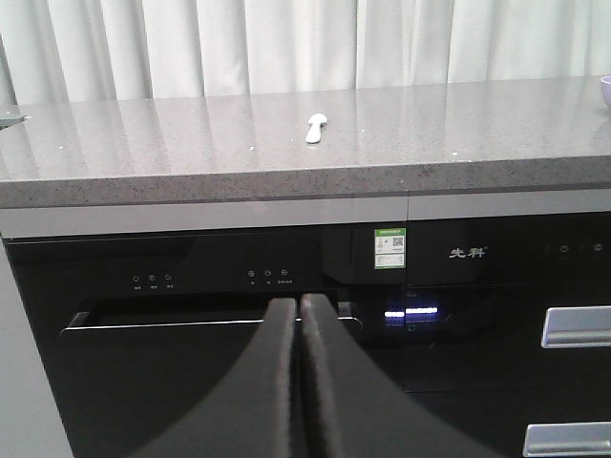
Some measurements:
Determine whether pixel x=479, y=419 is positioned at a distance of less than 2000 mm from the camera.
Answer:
Yes
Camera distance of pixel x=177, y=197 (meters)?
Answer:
0.653 m
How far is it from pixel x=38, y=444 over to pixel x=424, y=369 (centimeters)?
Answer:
68.0 cm
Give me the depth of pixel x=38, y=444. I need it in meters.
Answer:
0.837 m
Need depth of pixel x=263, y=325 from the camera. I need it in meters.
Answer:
0.100 m
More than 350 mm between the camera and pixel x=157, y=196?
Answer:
Yes
